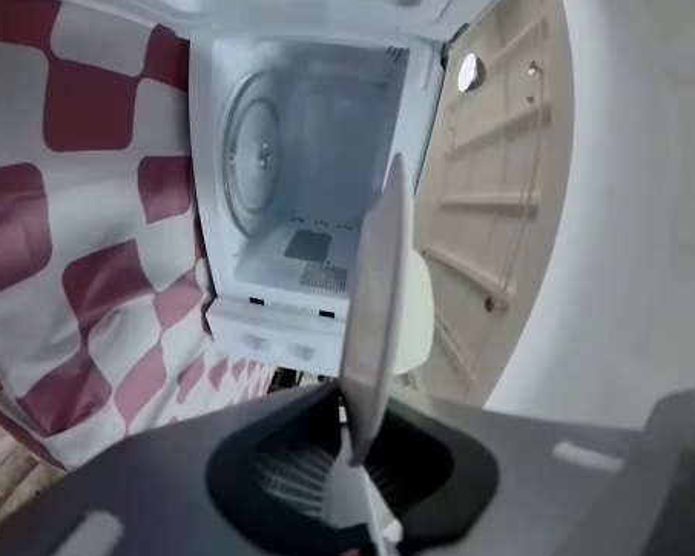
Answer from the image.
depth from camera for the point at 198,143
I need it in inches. 8.1 inches
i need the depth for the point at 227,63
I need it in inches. 6.8 inches
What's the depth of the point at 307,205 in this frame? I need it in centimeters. 51.0 centimeters
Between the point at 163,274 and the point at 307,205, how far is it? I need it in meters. 0.350 meters
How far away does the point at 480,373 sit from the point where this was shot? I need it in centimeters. 170.6 centimeters
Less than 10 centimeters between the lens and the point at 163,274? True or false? false
